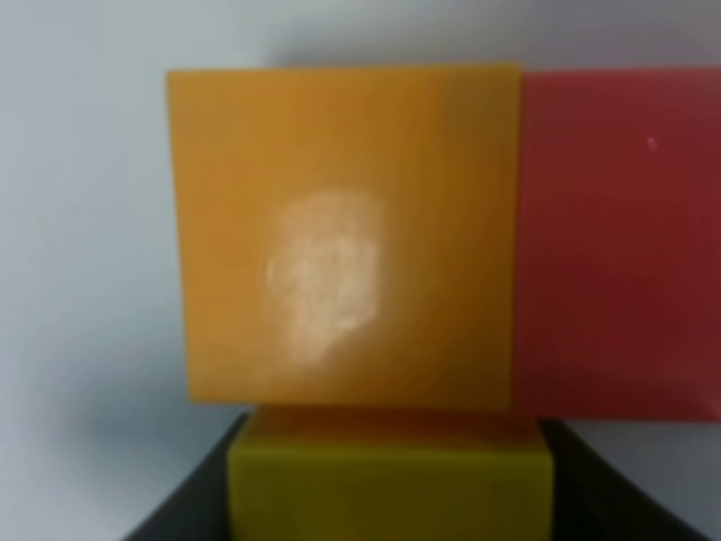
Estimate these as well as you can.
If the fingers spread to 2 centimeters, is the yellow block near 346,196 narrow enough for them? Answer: No.
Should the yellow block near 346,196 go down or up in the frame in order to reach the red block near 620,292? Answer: Down.
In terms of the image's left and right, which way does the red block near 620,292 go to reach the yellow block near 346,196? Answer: Left.
